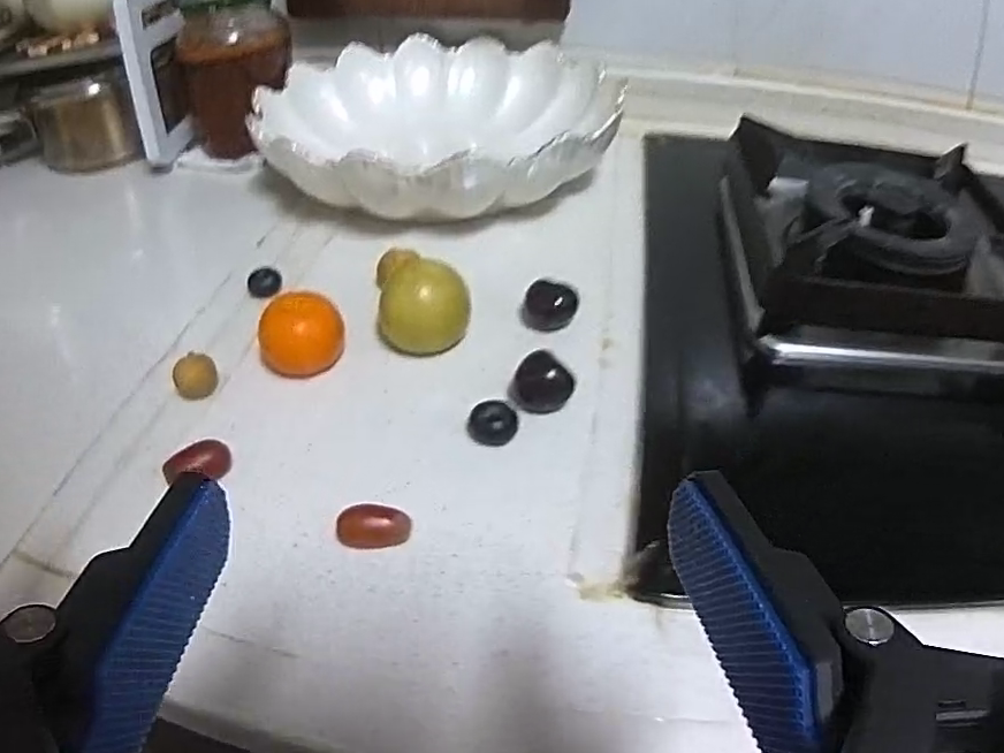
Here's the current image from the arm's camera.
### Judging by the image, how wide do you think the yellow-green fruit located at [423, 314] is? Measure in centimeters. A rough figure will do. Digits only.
5

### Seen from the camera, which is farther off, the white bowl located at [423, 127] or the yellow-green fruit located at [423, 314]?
white bowl

